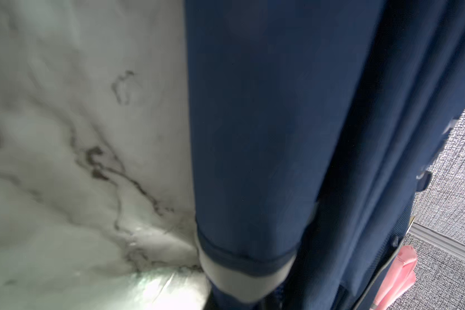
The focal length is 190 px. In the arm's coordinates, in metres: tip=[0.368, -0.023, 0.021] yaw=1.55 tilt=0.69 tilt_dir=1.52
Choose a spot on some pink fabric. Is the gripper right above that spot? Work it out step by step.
Pink fabric: pixel (400, 279)
Going straight down, the gripper lands at: (226, 263)
Offset right in the image ≈ 0.324 m
Offset up in the image ≈ -0.237 m
Image right, in the arm's axes = (cos(yaw), sin(yaw)) = (cos(1.55), sin(1.55)) = (0.021, 1.000)
Image up, in the arm's axes = (-sin(yaw), cos(yaw)) = (-1.000, 0.021)
Move = offset right × image right + offset up × image up = 0.324 × (0.021, 1.000) + (-0.237) × (-1.000, 0.021) = (0.244, 0.319) m
New position = tip + move = (0.368, -0.023) + (0.244, 0.319) = (0.612, 0.296) m
Distance to move = √(0.244² + 0.319²) = 0.402 m
Lined up (within 0.02 m)? 0.402 ≥ 0.02, so no
